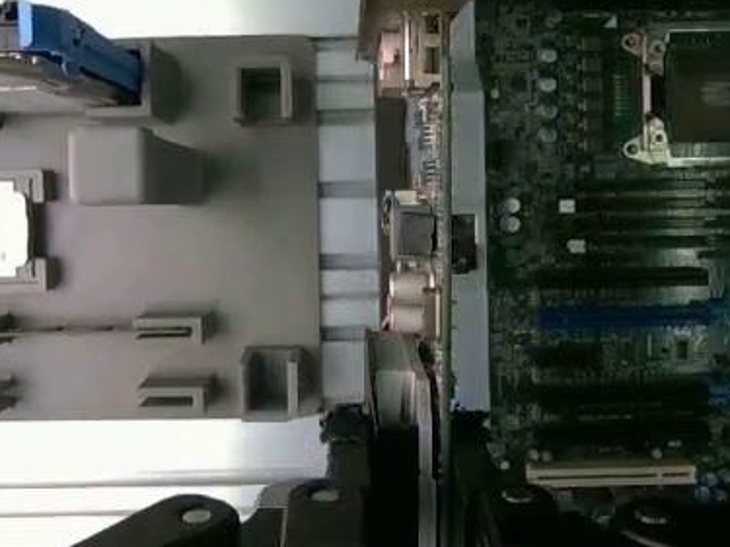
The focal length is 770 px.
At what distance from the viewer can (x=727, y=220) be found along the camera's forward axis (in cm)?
40.0

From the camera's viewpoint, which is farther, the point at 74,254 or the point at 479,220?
the point at 74,254

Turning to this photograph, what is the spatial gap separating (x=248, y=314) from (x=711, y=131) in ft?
0.864

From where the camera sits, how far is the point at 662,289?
0.404m

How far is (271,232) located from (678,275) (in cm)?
21.7

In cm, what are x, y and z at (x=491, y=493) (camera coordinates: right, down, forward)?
(1.9, 3.2, 11.6)

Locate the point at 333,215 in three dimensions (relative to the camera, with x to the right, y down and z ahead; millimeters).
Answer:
(-17, -32, 419)

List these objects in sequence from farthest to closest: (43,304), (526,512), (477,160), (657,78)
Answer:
(43,304)
(657,78)
(477,160)
(526,512)

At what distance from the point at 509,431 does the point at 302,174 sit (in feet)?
0.575

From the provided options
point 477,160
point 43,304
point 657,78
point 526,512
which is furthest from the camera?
point 43,304

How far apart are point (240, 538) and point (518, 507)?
0.127 ft

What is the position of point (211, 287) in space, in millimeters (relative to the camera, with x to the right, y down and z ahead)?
(-83, 7, 416)

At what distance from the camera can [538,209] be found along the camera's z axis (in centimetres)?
39.9

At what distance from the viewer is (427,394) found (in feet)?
0.466

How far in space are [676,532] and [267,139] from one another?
339mm

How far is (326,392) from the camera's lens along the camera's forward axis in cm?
42.7

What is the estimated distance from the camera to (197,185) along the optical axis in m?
0.400

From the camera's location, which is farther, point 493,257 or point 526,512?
point 493,257

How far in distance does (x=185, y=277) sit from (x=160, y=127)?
3.23 inches

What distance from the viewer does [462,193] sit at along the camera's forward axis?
25.2 centimetres

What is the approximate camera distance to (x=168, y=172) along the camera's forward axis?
32.7cm

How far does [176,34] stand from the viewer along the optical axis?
0.408 m

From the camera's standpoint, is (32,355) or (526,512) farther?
(32,355)
